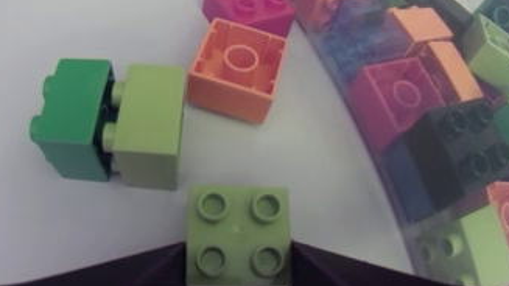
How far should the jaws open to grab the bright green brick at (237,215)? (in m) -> 0.030 meters.
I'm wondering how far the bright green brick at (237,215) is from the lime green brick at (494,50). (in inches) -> 3.4 inches.
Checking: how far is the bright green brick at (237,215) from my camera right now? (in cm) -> 10.5 centimeters.
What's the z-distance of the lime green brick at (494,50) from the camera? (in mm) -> 68 millimeters.
